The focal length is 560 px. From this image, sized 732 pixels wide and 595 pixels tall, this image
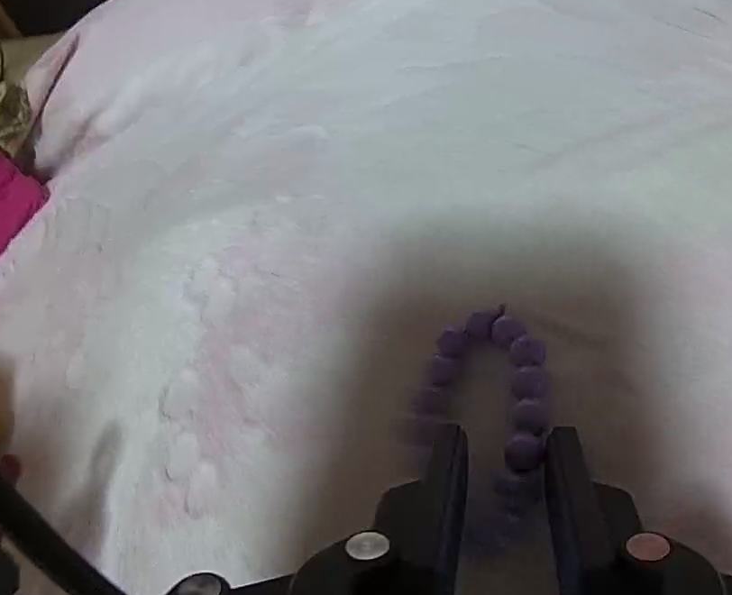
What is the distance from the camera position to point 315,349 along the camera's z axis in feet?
0.602

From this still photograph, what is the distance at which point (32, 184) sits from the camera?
0.511m

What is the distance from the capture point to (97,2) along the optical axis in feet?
2.550

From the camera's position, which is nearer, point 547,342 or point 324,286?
point 547,342

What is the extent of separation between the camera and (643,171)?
0.161 meters

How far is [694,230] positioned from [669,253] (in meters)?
0.012

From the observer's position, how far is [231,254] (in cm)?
23.9

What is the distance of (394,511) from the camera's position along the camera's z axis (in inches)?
3.58

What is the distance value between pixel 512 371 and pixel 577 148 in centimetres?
8.8

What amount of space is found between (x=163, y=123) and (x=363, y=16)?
0.185 metres

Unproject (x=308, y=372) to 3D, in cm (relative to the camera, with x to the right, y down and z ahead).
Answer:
(-1.9, 2.4, 18.0)

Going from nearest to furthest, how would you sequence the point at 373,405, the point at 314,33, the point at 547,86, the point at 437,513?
the point at 437,513, the point at 373,405, the point at 547,86, the point at 314,33

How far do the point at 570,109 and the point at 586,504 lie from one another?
160 mm

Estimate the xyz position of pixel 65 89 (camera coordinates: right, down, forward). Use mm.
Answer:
(-357, -227, 537)

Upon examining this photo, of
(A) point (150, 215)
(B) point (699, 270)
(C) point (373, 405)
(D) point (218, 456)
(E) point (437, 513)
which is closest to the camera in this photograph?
(E) point (437, 513)

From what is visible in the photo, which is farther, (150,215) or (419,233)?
(150,215)

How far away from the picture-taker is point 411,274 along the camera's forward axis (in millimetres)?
181

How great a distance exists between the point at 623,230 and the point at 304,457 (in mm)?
118

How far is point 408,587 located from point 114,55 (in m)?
0.596

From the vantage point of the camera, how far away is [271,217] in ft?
0.780

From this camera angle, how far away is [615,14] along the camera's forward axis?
224 mm

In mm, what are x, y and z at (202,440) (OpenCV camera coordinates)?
(-60, 50, 189)

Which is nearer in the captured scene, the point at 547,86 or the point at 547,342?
the point at 547,342
